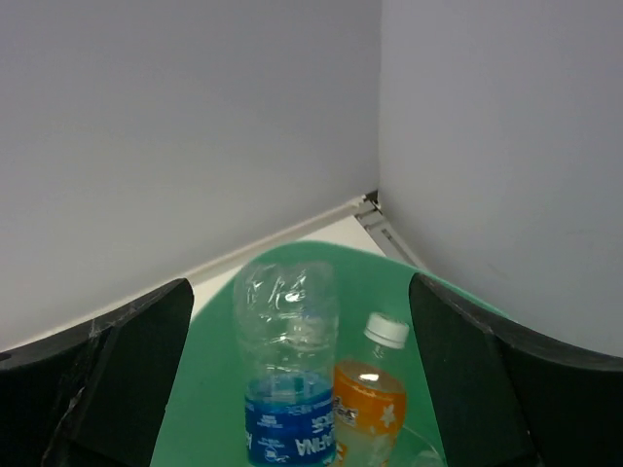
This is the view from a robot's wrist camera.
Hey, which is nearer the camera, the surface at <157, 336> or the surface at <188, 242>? the surface at <157, 336>
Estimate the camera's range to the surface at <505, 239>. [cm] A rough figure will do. 41 cm
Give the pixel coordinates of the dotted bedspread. I don't see any dotted bedspread in this image.
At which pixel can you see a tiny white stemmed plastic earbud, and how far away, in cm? This photo doesn't show any tiny white stemmed plastic earbud.
